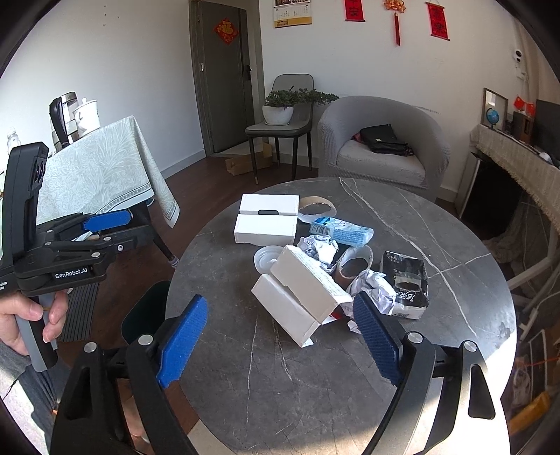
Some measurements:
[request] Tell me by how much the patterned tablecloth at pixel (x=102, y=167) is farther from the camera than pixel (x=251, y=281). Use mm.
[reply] 218 mm
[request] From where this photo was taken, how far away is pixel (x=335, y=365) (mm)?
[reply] 157 mm
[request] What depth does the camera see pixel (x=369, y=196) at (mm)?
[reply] 370 mm
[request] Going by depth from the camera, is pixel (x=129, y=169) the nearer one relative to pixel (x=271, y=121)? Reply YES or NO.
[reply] YES
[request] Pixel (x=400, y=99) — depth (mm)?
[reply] 1116 mm
